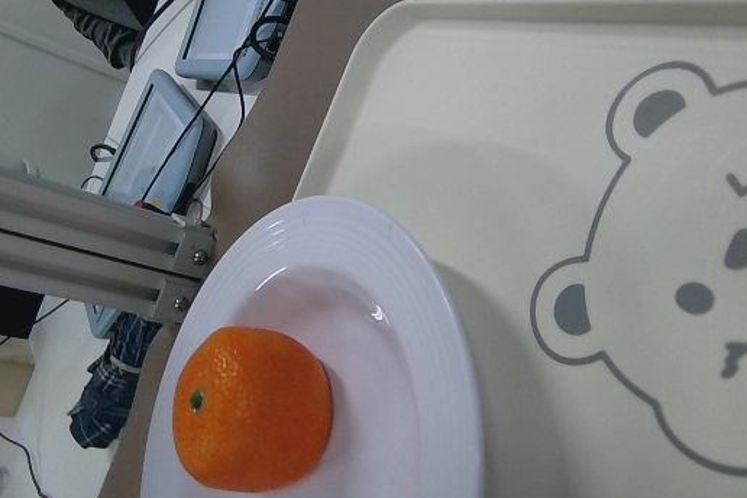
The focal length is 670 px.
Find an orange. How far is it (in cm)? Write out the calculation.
Pixel: (252, 397)
Endpoints: (251, 327), (251, 491)
Apparent size = 491 - 327 = 164 px
Real size ≈ 5.9 cm
Depth = focal length · real size / apparent size = 670 · 5.9 / 164 = 24.1 cm
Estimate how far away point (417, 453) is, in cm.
22.2
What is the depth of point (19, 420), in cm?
102.8
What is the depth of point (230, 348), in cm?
24.9
